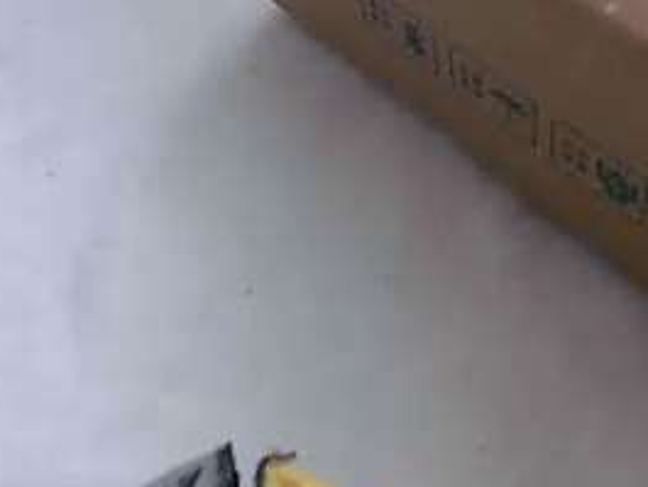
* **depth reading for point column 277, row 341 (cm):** 19.3
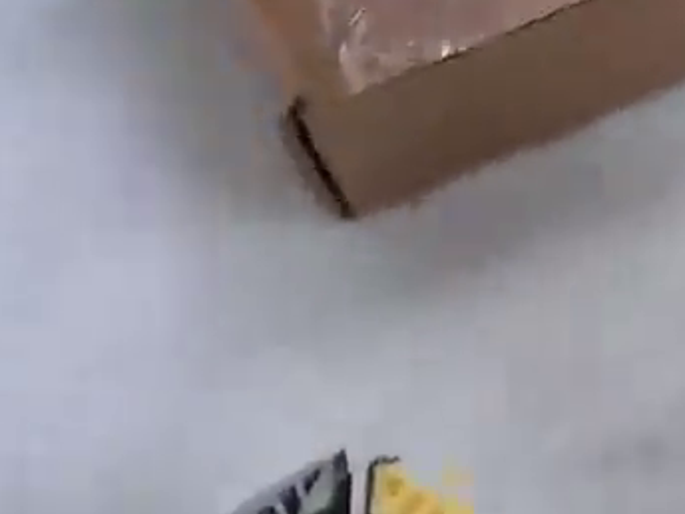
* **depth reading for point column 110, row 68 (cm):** 24.6
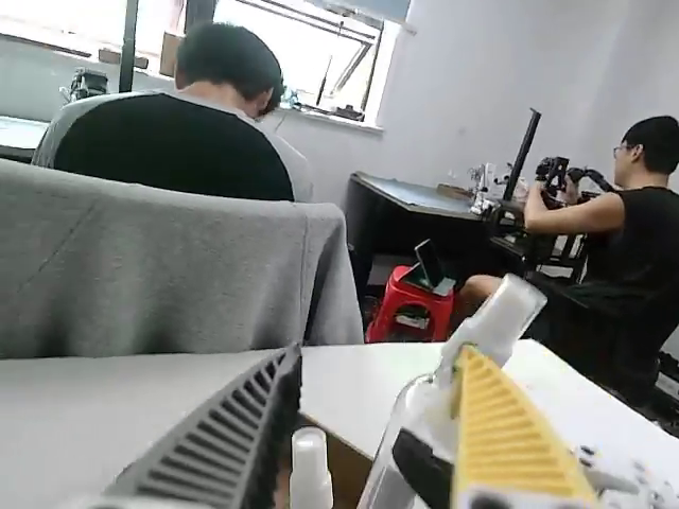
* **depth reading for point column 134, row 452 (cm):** 42.3
